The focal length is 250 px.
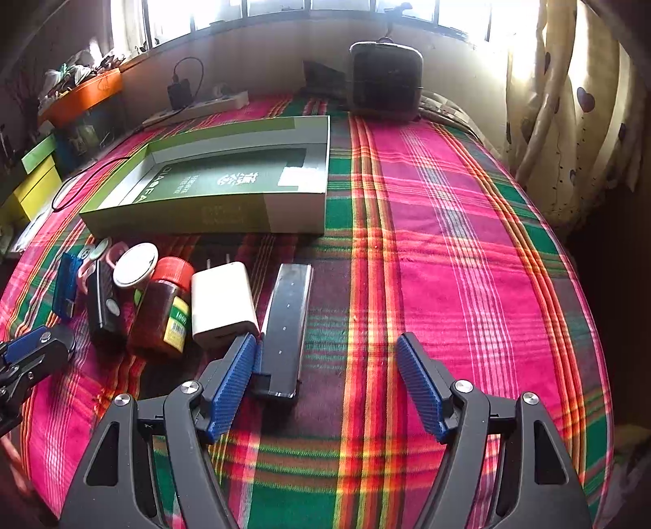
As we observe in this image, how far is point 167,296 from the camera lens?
0.356ft

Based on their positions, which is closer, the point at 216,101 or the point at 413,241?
the point at 413,241

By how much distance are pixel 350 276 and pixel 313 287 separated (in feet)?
0.075

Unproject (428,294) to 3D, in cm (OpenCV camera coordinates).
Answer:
(6.3, 1.2, 14.1)

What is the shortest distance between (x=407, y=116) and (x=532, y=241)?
0.270 m

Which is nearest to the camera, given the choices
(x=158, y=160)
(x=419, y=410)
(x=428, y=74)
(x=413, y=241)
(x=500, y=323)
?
(x=419, y=410)

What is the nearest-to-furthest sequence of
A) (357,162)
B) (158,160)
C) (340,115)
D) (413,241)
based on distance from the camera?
(413,241)
(357,162)
(158,160)
(340,115)

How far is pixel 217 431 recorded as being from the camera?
6.3 centimetres

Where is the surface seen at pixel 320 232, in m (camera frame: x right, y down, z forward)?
(-0.002, -0.028, 0.170)

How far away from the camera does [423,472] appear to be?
3.18 inches

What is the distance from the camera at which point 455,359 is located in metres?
0.115

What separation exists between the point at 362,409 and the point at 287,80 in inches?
23.88

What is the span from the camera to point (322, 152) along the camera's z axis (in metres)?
0.243

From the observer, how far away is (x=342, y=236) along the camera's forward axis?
170 millimetres

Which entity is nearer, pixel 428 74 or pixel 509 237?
pixel 509 237

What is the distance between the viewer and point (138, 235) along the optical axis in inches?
6.82

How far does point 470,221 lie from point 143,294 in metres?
0.238

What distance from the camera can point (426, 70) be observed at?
0.381m

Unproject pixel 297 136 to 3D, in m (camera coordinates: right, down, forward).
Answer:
(-0.029, -0.151, 0.247)

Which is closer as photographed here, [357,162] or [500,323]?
[500,323]

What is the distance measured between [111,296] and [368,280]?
0.554 ft

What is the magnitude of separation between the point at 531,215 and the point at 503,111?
45.9cm

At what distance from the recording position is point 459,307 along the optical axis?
13.5 cm
